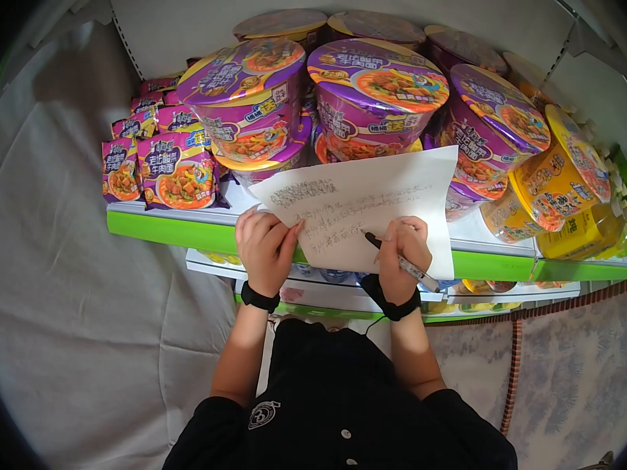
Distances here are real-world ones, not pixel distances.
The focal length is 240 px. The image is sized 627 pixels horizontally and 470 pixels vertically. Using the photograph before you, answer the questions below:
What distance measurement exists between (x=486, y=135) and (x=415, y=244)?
0.467ft

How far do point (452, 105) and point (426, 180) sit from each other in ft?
0.289

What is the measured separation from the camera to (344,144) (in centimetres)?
22.1

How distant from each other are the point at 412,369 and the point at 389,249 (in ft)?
0.737

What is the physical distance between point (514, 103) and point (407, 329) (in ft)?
1.108

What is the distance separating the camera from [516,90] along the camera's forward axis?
173 millimetres

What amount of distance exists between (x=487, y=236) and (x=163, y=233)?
703 mm

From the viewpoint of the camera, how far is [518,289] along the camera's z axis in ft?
2.127

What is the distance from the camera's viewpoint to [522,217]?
243 millimetres

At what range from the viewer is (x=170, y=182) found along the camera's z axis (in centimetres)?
31.8

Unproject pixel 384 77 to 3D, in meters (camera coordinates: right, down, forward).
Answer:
(0.059, -0.137, 0.168)

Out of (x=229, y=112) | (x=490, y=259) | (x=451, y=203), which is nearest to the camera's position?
(x=229, y=112)

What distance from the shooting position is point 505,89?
0.572ft

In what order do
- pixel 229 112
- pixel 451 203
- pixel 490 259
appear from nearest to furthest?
pixel 229 112
pixel 451 203
pixel 490 259

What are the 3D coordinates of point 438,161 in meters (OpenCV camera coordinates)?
(0.115, -0.068, 0.193)

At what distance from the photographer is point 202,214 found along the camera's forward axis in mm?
349

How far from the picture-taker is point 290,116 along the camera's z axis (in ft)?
0.734

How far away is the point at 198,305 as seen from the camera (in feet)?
2.846

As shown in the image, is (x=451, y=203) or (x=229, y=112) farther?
(x=451, y=203)

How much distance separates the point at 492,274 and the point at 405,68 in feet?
1.158

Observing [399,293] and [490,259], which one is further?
[490,259]

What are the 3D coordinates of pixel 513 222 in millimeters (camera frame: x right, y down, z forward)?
(298, -17, 267)
